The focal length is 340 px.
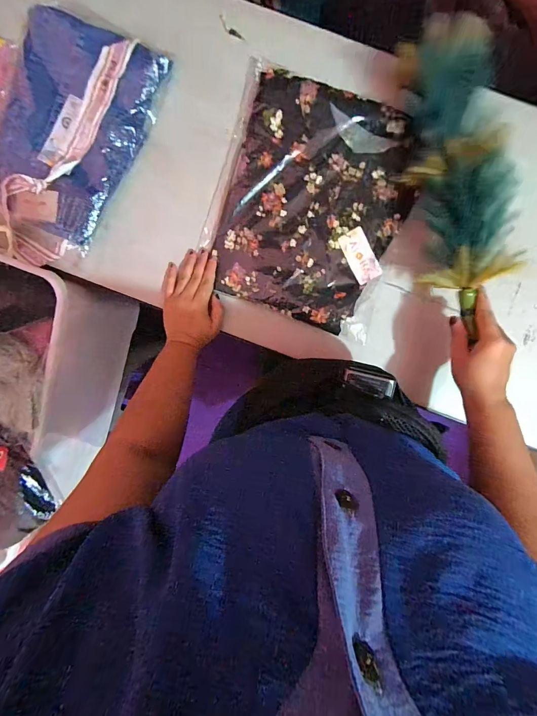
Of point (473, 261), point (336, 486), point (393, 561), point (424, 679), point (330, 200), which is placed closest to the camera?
point (424, 679)

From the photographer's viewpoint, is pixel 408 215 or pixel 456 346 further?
pixel 408 215

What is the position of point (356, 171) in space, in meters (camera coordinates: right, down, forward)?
(0.124, -0.261, 0.479)

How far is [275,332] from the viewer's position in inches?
21.47

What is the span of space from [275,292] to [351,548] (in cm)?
36.7

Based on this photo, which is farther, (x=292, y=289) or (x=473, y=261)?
(x=292, y=289)

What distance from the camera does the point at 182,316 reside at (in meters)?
0.505

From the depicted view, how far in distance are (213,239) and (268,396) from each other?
0.292m

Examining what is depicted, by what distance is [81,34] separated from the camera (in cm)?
48.1

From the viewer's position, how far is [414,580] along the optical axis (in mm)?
194

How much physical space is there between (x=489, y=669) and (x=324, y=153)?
0.534m

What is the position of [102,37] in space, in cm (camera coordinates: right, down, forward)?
(-23.8, -46.0, 49.1)

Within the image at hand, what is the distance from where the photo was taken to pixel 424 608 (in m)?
0.183

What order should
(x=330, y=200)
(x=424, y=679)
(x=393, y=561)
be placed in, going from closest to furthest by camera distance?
(x=424, y=679), (x=393, y=561), (x=330, y=200)

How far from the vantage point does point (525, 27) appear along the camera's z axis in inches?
29.36

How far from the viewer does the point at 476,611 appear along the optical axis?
186 mm

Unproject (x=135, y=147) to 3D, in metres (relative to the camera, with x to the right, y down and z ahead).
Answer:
(-0.192, -0.303, 0.491)

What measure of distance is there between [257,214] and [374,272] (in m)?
0.190

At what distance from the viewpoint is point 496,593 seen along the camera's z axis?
0.646 ft

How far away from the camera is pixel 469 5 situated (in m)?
0.745

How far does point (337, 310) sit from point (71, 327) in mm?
420

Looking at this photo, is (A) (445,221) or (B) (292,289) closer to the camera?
(A) (445,221)

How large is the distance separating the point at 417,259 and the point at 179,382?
38.2 centimetres
